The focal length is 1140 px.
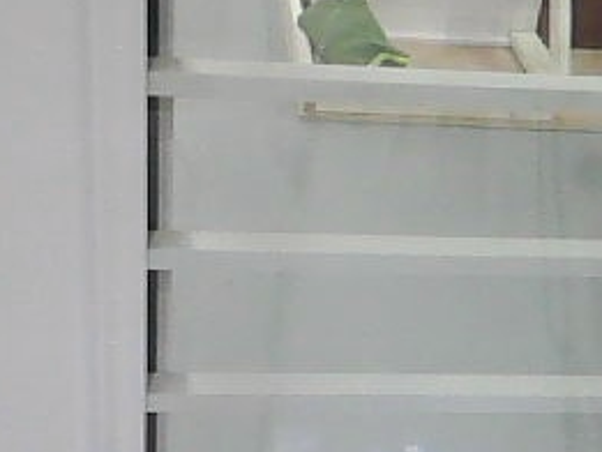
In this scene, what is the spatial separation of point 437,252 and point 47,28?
164 millimetres

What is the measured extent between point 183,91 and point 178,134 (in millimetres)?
21

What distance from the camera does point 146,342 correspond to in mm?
430

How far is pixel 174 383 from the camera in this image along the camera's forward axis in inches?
17.23

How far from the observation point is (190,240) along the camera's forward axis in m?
0.408

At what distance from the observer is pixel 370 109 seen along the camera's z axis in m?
0.447

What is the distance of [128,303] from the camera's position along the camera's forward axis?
40.7 centimetres

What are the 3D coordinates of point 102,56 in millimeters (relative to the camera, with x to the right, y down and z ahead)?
(-62, -54, 364)

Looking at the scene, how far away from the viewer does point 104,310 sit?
408 mm

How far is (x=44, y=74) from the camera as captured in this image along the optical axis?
36.6 centimetres

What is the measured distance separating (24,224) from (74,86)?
5.4 cm

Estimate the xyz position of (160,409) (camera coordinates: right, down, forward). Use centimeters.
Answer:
(-5.4, 7.0, 43.9)

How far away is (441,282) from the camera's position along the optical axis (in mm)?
437

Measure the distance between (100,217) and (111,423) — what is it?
88mm

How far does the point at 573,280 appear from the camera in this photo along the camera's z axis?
430 millimetres

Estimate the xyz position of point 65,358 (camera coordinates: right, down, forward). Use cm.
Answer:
(-8.5, 4.8, 41.7)
